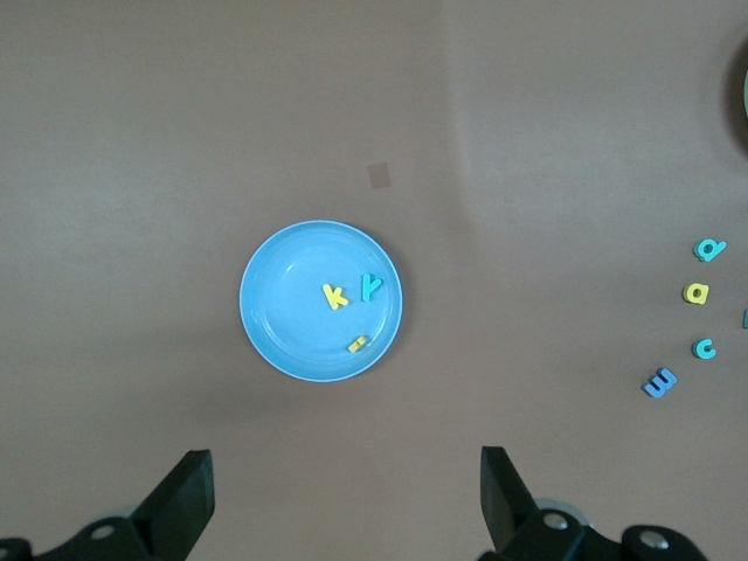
**How far must I translate sideways so my jaws align with the blue plate @ (295, 327)? In centimeters, please. Round it. Just the number. Positive means left.**
9

**Find the distance between the blue plate @ (295, 327) and the camera. In centimeters, please. Round it. Just the number.**
57

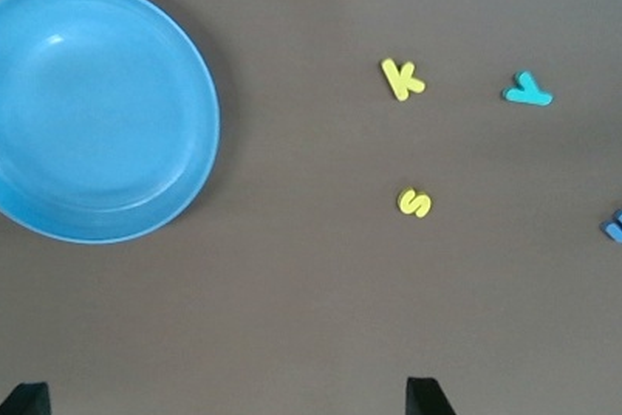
**How far must I translate sideways so my jaws align with the blue plate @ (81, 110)? In centimeters, please. Round it. Just the number. Count left as positive.**
13

**Find the distance between the blue plate and the camera. In centimeters, please. Round it. Just the number.**
45

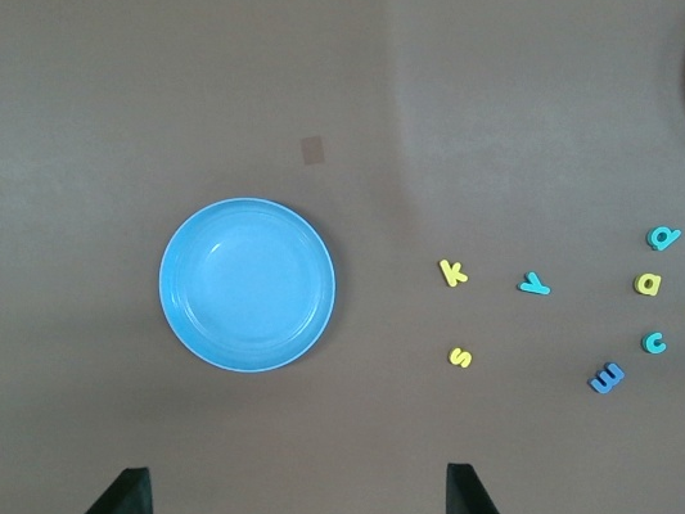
**How far must I translate sideways so my jaws align with the blue plate @ (247, 274)? In centimeters, please. Round it. Just the number. Positive means left.**
9

**Find the distance between the blue plate @ (247, 274) and the camera. In centimeters, please. Round it. Just the number.**
57

